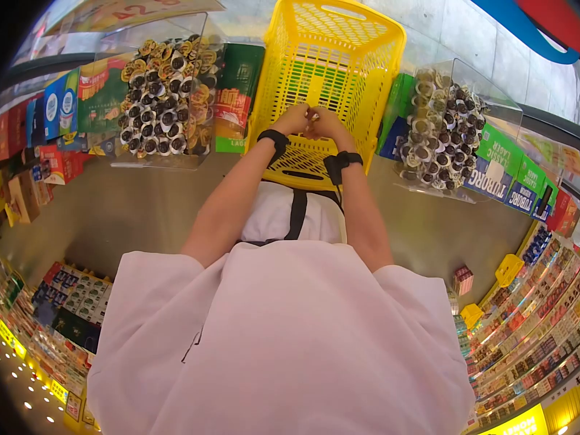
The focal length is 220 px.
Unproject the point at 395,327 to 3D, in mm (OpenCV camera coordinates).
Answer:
(110, 118, 198)

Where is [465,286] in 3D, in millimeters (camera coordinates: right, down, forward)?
(1799, 704, 1697)

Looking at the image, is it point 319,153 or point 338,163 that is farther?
point 319,153

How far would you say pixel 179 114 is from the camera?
1.194 feet

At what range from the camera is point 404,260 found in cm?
215.8

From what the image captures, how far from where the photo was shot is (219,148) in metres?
1.069

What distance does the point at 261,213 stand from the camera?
1.322ft

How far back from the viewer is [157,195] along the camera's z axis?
1628 millimetres

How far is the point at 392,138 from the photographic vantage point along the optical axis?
45.6cm

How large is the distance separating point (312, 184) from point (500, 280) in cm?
289.4

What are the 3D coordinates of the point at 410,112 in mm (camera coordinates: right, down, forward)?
(260, -238, 402)

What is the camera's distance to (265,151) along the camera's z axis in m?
0.403

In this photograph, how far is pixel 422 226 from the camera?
1.984 meters

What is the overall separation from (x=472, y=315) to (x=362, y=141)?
3093mm

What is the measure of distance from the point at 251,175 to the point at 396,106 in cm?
35.8

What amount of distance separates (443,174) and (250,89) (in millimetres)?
470

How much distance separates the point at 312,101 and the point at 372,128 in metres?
0.253

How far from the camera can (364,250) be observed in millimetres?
377

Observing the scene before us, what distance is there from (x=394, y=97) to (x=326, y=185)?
283mm
